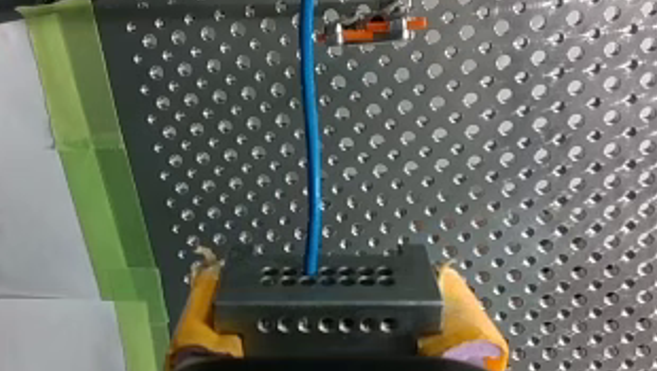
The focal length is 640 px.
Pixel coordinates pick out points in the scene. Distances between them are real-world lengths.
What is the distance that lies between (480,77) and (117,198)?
10.32 inches

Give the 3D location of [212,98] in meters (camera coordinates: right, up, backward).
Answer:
(-0.076, 0.057, -0.422)

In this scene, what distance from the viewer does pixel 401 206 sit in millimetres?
425

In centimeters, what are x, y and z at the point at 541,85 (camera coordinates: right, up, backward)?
(12.8, 6.0, -39.0)

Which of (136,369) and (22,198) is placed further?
(136,369)

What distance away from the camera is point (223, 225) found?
0.45 metres

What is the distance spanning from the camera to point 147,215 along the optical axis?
456 millimetres

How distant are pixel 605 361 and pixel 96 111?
1.270 feet

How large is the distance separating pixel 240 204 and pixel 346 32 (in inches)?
8.88

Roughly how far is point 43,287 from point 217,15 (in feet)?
0.83

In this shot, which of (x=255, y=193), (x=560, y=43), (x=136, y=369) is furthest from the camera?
(x=136, y=369)

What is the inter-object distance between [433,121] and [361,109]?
0.05 m

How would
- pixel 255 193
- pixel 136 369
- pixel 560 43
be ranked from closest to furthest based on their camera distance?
pixel 560 43 < pixel 255 193 < pixel 136 369

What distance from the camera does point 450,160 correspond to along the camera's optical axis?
16.15 inches

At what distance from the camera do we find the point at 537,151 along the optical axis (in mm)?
401

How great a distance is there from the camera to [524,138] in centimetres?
40.3

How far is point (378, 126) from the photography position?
41.0 cm

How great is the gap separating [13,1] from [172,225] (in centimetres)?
18.3

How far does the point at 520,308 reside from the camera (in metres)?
0.43

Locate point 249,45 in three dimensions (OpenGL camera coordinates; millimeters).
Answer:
(-51, 89, -408)

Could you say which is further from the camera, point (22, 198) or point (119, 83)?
point (22, 198)

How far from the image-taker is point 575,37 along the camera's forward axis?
0.38 meters

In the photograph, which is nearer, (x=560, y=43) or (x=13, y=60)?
(x=560, y=43)
